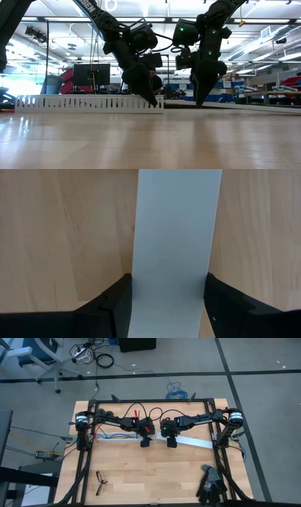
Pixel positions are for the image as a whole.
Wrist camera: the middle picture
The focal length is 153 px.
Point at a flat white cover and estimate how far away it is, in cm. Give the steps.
Pixel: (176, 230)
Edges: (134, 250), (209, 256)
Apparent size = sqrt((209 - 134)^2 + (256 - 250)^2) = 75 px
Physical size ≈ 4.8 cm
Depth = focal length * physical size / apparent size = 153 * 4.8 / 75 = 9.8 cm
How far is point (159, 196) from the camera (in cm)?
9.5
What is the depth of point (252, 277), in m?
0.134
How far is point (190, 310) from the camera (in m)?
0.104
